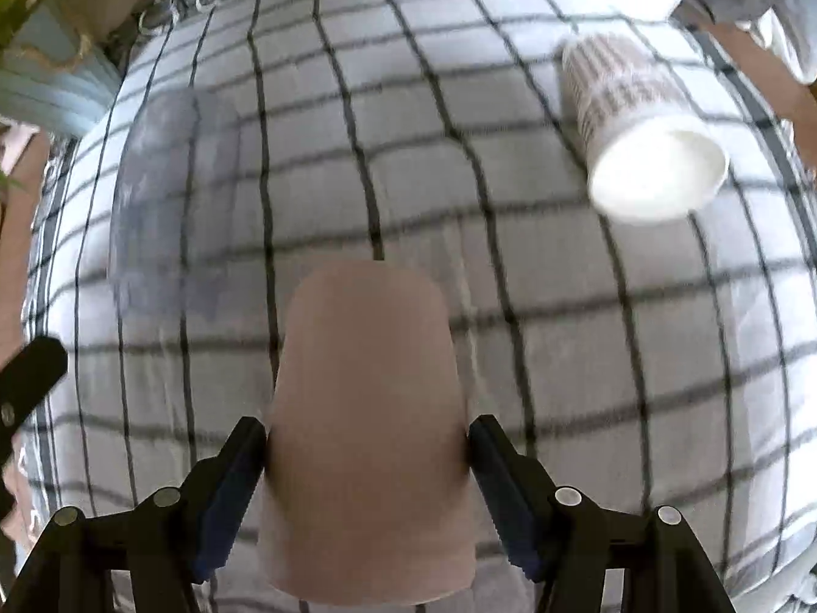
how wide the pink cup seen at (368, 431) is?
5.7 cm
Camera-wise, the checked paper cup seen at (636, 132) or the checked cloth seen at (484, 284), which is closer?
The checked paper cup
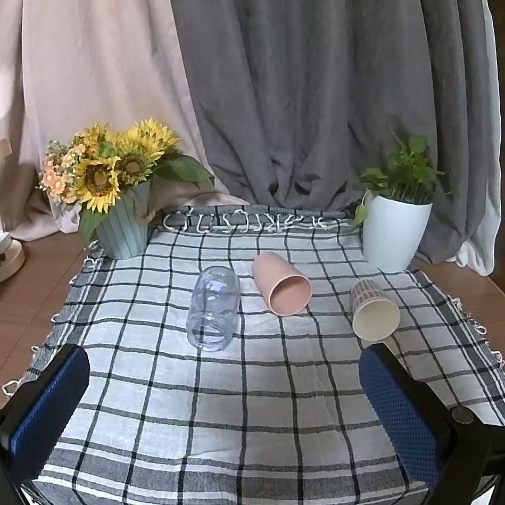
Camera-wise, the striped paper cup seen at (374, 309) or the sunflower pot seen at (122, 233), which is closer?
The striped paper cup
